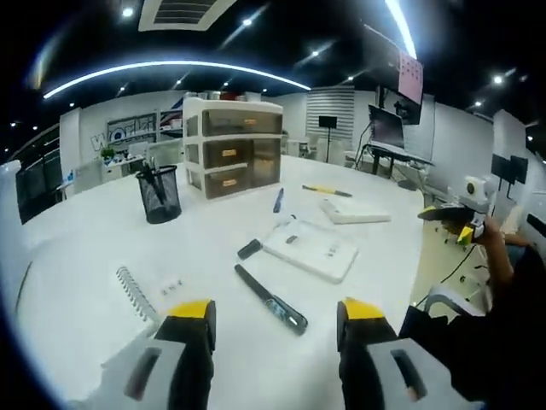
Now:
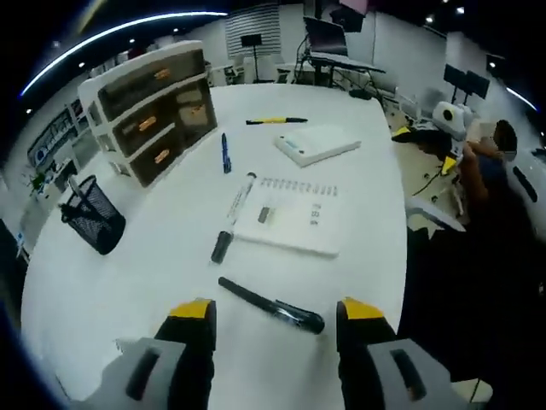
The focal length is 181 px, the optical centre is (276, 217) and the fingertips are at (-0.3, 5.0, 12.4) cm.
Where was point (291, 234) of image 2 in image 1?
[308, 257]
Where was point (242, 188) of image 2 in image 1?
[282, 221]
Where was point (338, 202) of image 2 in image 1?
[354, 248]
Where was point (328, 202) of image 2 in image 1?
[347, 246]
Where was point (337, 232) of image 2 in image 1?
[346, 266]
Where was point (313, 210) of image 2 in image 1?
[332, 247]
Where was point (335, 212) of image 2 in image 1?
[350, 253]
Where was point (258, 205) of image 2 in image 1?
[289, 233]
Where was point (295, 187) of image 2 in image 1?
[323, 231]
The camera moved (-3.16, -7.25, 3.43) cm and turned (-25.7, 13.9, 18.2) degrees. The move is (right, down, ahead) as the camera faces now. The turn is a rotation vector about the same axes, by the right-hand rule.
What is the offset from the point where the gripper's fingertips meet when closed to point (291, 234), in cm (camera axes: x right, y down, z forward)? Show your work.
Match in image 1: (308, 257)
Lens distortion: small
With the camera's turn undone = (308, 257) rotated by (25.7, -13.9, -18.2) degrees = (262, 170)
Disparity in y = 170 - 234 = -64 px
Pixels from centre = 170 - 217 = -47 px
Depth = (focal length * move down - pixels from centre * move ahead) / disparity = (181 * (-7.25) - (-47) * 3.43) / (-64) = (-1312.25 - (-161.21)) / (-64) = -1151.04 / (-64) = 18.0 cm
Right of the camera = (x - centre x) * depth / focal length = (291 - 276) * 18.0 / 181 = 1.5 cm
Down from the camera = (y - centre y) * depth / focal length = (234 - 217) * 18.0 / 181 = 1.7 cm
Offset = (right, down, depth) - fingertips = (1.5, 1.7, 18.0) - (-0.3, 5.0, 12.4) = (1.8, -3.3, 5.6) cm
Would the fingertips close on that exact spot? no
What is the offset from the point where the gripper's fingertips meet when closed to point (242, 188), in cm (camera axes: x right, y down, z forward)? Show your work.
Match in image 1: (282, 221)
Lens distortion: small
With the camera's turn undone = (282, 221) rotated by (25.7, -13.9, -18.2) degrees = (223, 140)
Disparity in y = 140 - 188 = -48 px
Pixels from centre = 140 - 217 = -77 px
Depth = (focal length * move down - pixels from centre * move ahead) / disparity = (181 * (-7.25) - (-77) * 3.43) / (-48) = (-1312.25 - (-264.11)) / (-48) = -1048.14 / (-48) = 21.8 cm
Right of the camera = (x - centre x) * depth / focal length = (242 - 276) * 21.8 / 181 = -4.1 cm
Down from the camera = (y - centre y) * depth / focal length = (188 - 217) * 21.8 / 181 = -3.5 cm
Offset = (right, down, depth) - fingertips = (-4.1, -3.5, 21.8) - (-0.3, 5.0, 12.4) = (-3.8, -8.5, 9.4) cm
Would the fingertips close on that exact spot? no
